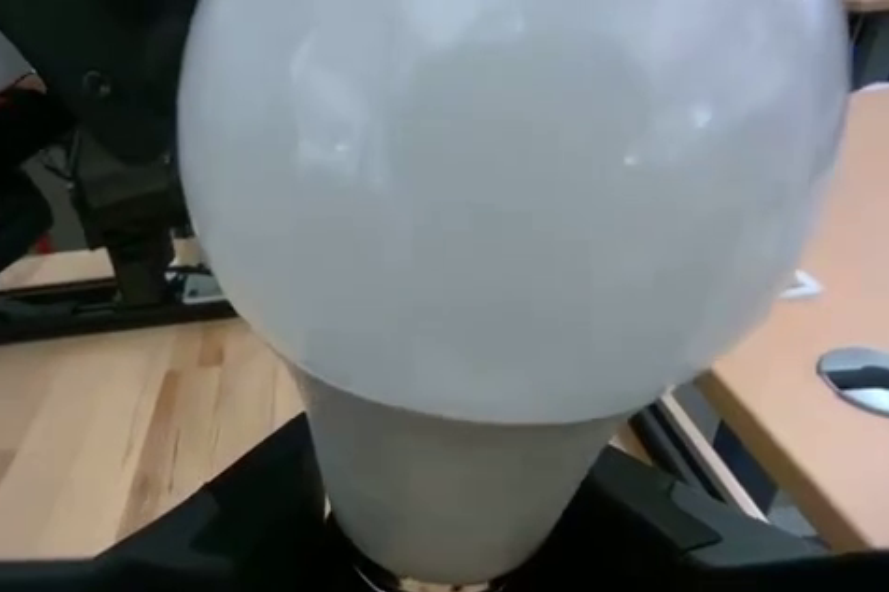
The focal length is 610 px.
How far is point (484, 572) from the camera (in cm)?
7.6
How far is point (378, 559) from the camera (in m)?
0.078
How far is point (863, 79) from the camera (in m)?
2.034
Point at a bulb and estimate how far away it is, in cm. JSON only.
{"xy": [505, 180], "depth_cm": 4.4}
